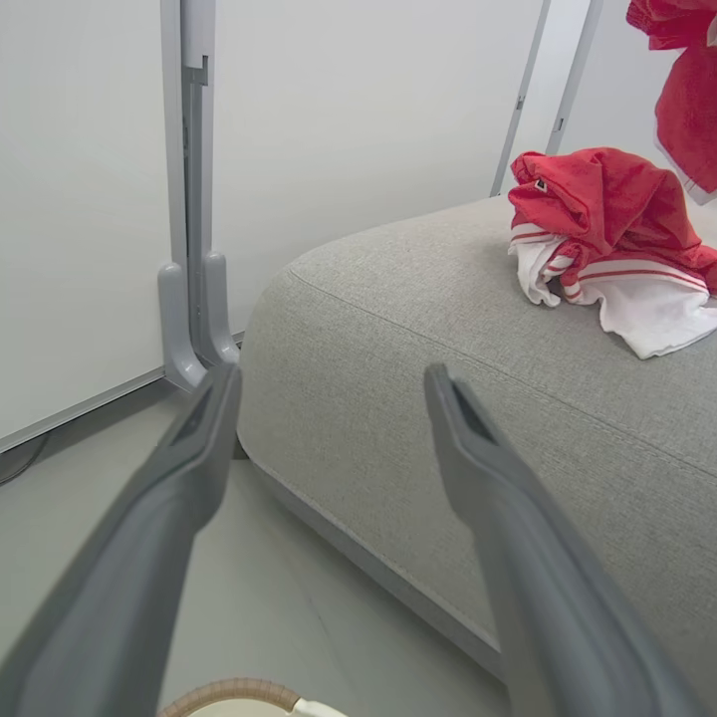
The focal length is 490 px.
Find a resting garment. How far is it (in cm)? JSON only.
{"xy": [606, 218], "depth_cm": 38.1}
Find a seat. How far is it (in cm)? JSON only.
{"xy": [606, 448], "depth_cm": 30.8}
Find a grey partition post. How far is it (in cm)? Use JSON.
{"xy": [190, 199], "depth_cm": 66.9}
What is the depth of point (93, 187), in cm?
54.7
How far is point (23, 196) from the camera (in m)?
0.492
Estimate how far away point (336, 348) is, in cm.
42.1
